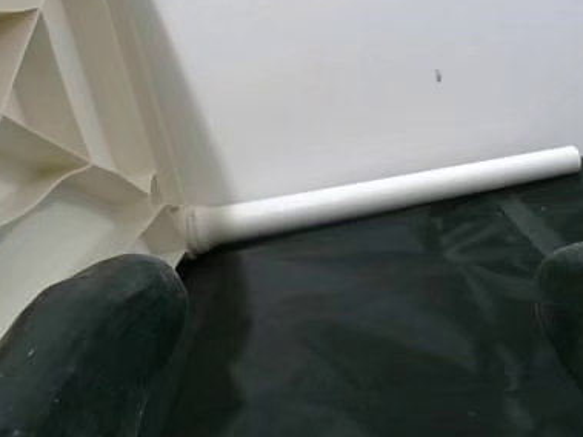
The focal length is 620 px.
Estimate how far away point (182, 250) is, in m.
0.61
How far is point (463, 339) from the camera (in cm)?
35.2
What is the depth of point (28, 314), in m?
0.07
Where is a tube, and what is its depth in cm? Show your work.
Pixel: (206, 225)
Opposite edges: (183, 232), (576, 147)
Apparent size = √((576 − 183)² + (232 − 147)²) = 402 px
Actual size ≈ 39.6 cm
Distance from the camera = focal length × actual size ÷ apparent size = 620 × 39.6 ÷ 402 = 61.1 cm
